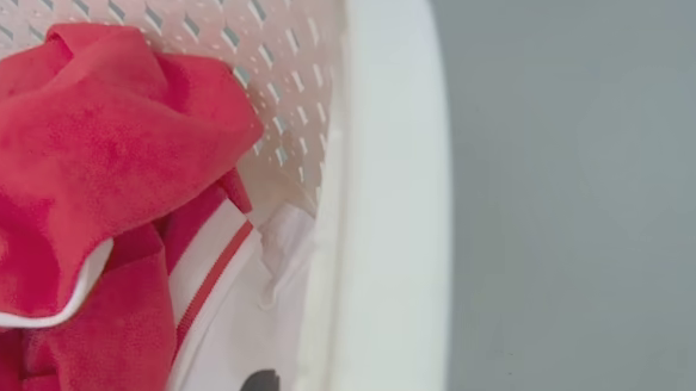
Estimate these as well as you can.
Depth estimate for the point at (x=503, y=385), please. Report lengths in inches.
approximately 7.3 inches
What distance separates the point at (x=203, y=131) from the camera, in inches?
approximately 5.6 inches
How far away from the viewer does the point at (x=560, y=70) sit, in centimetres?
approximately 21.5 centimetres
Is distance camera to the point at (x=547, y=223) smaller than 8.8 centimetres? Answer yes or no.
no
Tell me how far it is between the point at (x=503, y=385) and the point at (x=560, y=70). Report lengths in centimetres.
approximately 11.0 centimetres
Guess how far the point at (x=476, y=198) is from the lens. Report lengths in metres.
approximately 0.205 metres
